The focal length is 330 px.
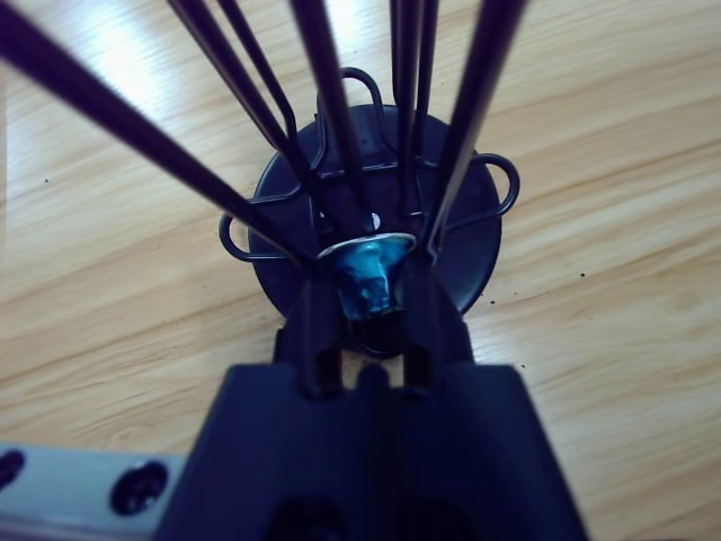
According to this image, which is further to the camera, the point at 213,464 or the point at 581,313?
the point at 581,313

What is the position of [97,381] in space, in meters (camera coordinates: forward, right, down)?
(0.155, -0.127, 0.044)

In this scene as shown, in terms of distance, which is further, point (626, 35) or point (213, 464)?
point (626, 35)

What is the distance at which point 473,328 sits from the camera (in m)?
0.145

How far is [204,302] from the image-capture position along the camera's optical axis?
0.155 meters

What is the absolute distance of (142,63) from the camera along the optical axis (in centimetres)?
17.2

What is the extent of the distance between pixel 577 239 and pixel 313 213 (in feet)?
0.379

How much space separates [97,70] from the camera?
174 millimetres

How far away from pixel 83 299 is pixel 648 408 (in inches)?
10.14

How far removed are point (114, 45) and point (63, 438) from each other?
20.3 cm

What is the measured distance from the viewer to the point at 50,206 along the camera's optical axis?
0.548ft

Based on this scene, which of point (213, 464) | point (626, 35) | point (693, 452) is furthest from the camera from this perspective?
point (626, 35)

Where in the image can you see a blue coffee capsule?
(363, 276)

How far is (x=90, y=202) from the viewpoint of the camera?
0.543 feet

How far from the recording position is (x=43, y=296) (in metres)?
0.162

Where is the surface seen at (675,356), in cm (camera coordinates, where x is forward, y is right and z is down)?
(13.7, 12.8, 2.9)

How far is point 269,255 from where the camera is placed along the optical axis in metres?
0.139

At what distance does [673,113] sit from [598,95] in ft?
0.115

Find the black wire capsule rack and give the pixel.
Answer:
(372, 215)
